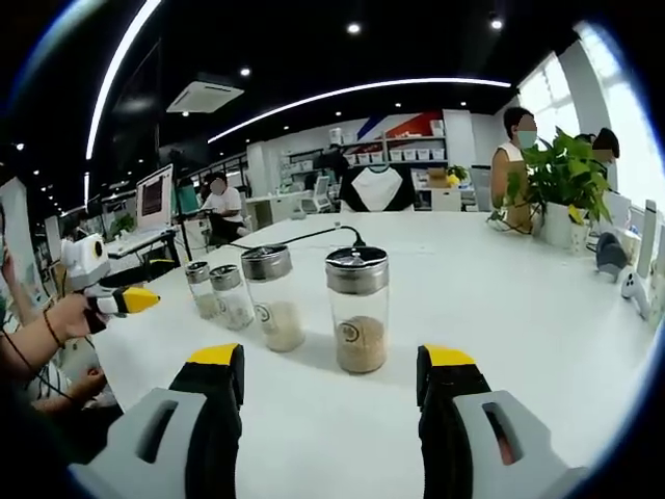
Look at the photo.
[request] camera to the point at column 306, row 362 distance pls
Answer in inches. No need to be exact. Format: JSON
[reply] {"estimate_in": 9}
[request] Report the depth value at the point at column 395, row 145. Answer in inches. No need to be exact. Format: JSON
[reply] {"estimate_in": 171}
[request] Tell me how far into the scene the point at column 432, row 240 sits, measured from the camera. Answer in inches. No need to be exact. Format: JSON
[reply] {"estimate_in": 23}
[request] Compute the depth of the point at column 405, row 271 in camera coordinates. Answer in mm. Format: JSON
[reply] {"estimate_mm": 410}
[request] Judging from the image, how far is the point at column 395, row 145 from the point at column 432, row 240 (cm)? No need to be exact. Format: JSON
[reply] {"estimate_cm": 458}
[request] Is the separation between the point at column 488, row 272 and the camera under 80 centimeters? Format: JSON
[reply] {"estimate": true}
